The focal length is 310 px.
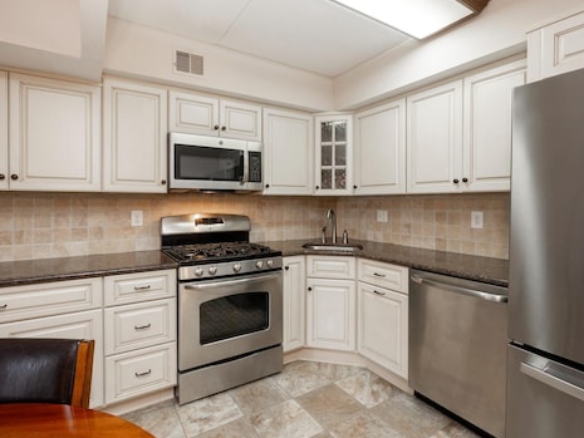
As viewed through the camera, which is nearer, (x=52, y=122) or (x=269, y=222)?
(x=52, y=122)

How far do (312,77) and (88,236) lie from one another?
229 centimetres

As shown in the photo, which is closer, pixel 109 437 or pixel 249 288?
pixel 109 437

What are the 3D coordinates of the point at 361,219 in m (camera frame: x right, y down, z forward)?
(0.70, -0.01, 3.21)

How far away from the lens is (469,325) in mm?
1780

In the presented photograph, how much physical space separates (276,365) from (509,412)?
1.47 m

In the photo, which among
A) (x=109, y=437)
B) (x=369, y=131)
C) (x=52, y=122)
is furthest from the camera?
(x=369, y=131)

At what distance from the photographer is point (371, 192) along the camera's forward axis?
8.79 feet

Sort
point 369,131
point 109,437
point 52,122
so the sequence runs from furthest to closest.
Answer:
point 369,131
point 52,122
point 109,437

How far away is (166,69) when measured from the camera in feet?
6.88

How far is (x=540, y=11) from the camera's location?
5.18 ft

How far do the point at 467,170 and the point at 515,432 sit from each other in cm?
140

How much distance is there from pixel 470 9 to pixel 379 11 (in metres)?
0.51

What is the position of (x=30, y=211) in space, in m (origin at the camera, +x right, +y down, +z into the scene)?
(-1.78, -0.05, 2.03)

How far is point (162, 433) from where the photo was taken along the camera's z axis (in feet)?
5.89

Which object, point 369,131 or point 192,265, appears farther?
point 369,131

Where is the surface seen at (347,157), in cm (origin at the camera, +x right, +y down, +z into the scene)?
(50, -58, 285)

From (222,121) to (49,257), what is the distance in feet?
5.20

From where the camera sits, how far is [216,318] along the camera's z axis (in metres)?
2.14

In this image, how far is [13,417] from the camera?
750 mm

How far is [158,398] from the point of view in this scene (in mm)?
2069

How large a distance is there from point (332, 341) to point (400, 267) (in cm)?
90

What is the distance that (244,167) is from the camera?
2.45 m
